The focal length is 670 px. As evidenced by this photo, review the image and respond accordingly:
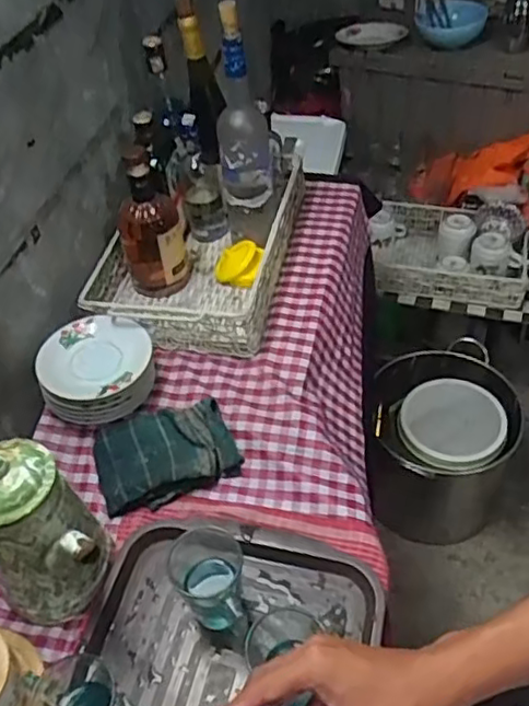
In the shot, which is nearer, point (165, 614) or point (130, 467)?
point (165, 614)

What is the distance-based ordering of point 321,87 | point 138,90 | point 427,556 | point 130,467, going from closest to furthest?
point 130,467 → point 138,90 → point 427,556 → point 321,87

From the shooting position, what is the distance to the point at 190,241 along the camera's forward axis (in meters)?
1.13

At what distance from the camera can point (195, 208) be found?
3.608ft

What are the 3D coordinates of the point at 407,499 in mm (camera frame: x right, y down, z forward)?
(362, 372, 1709)

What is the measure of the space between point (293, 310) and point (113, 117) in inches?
15.71

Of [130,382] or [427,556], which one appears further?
[427,556]

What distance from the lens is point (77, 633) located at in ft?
2.39

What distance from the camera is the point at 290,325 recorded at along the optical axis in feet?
3.27

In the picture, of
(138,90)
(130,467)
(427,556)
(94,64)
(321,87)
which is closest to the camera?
(130,467)

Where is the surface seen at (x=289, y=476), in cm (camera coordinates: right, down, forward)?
(3.1, 15.4, 83.8)

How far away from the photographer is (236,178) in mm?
1000

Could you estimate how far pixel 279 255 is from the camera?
1.06 meters

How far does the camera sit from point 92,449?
2.883 feet

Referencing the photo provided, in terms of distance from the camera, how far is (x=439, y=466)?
137.2 centimetres

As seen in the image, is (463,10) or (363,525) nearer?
(363,525)

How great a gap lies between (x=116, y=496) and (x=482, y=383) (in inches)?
38.41

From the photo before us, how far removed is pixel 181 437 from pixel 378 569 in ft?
0.94

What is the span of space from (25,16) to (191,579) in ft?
2.19

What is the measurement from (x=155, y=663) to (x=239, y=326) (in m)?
0.42

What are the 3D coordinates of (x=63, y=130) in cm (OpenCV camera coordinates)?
(-27.1, -30.0, 90.4)

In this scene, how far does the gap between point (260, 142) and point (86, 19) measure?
286 millimetres

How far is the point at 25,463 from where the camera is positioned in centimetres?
64.5
